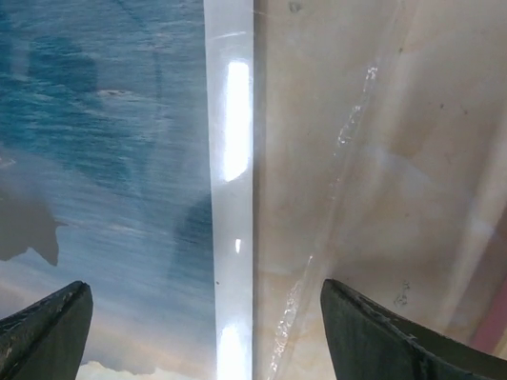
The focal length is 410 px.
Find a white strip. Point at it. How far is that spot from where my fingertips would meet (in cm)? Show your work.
Where the fingertips would meet: pixel (206, 288), depth ~ 14.9 cm
White strip: pixel (238, 100), depth ~ 13.4 cm
Forward = object depth - fingertip depth = 13.4 - 14.9 = -1.5 cm
Right of the fingertips ~ 1.1 cm
Down from the fingertips ~ -6.3 cm
Total distance = sqrt(forward**2 + right**2 + down**2) = sqrt((-1.5)**2 + 1.1**2 + (-6.3)**2) = 6.6 cm
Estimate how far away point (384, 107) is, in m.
0.117
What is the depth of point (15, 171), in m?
0.200
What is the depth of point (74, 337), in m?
0.129
